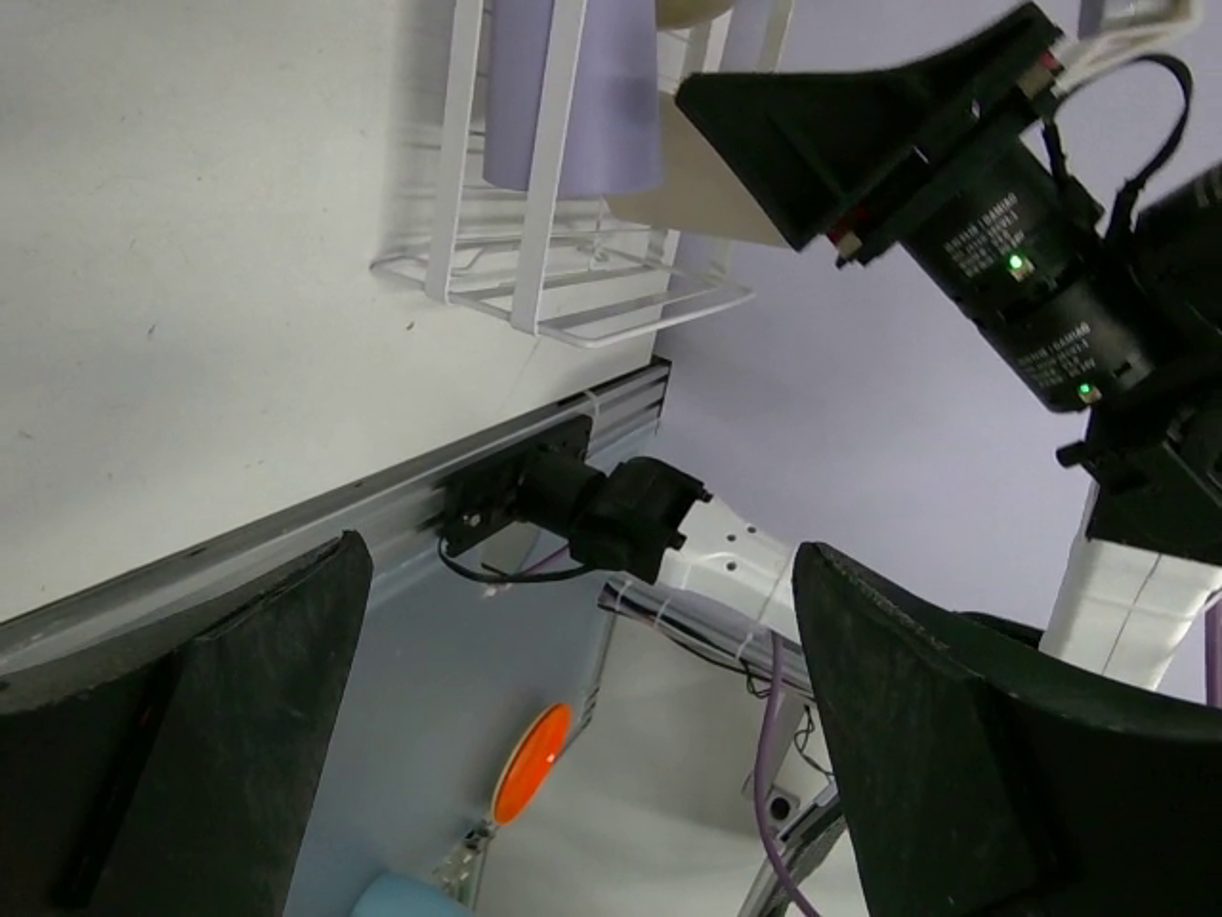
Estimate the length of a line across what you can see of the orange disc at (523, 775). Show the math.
True size ≈ 15.2 cm
Edge pixels: (498, 821), (564, 703)
Size in pixels = √((564 − 498)² + (821 − 703)²) = 135 px
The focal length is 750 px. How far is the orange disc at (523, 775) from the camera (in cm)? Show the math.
Depth = focal length × true size / size in pixels = 750 × 15.2 / 135 = 84.4 cm
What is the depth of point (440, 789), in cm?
73.3
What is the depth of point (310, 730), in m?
0.121
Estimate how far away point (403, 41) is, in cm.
35.8
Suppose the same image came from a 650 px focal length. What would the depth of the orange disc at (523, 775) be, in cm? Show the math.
Depth = focal length × true size / size in pixels = 650 × 15.2 / 135 = 73.2 cm
